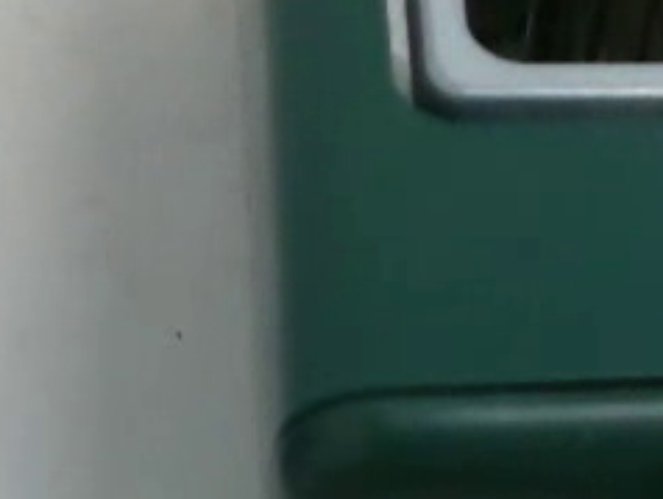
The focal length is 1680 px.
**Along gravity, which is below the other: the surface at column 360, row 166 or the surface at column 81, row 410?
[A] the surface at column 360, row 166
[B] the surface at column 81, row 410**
B

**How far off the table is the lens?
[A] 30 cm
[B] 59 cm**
A

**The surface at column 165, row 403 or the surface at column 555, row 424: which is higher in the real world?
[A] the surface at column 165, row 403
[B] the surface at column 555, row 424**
B

